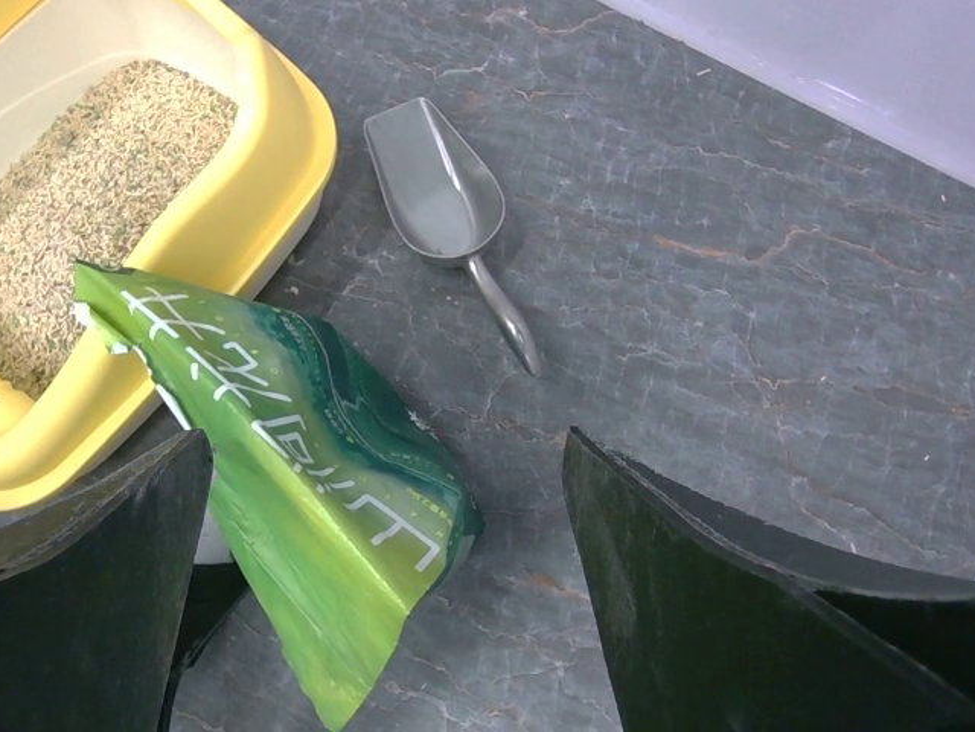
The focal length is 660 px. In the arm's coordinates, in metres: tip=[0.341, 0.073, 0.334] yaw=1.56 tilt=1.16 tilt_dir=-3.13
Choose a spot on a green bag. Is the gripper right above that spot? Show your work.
Green bag: at (345, 507)
Going straight down, the gripper lands at: (403, 497)
Error right in the image ≈ -0.022 m
Error up in the image ≈ -0.005 m
Image right, in the arm's axes = (cos(yaw), sin(yaw)) = (cos(1.56), sin(1.56)) = (0.011, 1.000)
Image up, in the arm's axes = (-sin(yaw), cos(yaw)) = (-1.000, 0.011)
Move = error right · image right + error up · image up = -0.022 · (0.011, 1.000) + (-0.005) · (-1.000, 0.011) = (0.005, -0.022) m
New position = tip + move = (0.341, 0.073) + (0.005, -0.022) = (0.346, 0.051) m
Distance to move = √(0.005² + (-0.022)²) = 0.023 m
Lined up (within 0.02 m)? 0.023 ≥ 0.02, so no
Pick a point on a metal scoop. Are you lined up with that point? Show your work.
Metal scoop: at (442, 197)
Going straight down, the gripper lands at: (403, 497)
Error right in the image ≈ 0.029 m
Error up in the image ≈ 0.242 m
Image right, in the arm's axes = (cos(yaw), sin(yaw)) = (cos(1.56), sin(1.56)) = (0.011, 1.000)
Image up, in the arm's axes = (-sin(yaw), cos(yaw)) = (-1.000, 0.011)
Move = error right · image right + error up · image up = 0.029 · (0.011, 1.000) + 0.242 · (-1.000, 0.011) = (-0.242, 0.032) m
New position = tip + move = (0.341, 0.073) + (-0.242, 0.032) = (0.099, 0.105) m
Distance to move = √((-0.242)² + 0.032²) = 0.244 m
Lined up (within 0.02 m)? 0.244 ≥ 0.02, so no
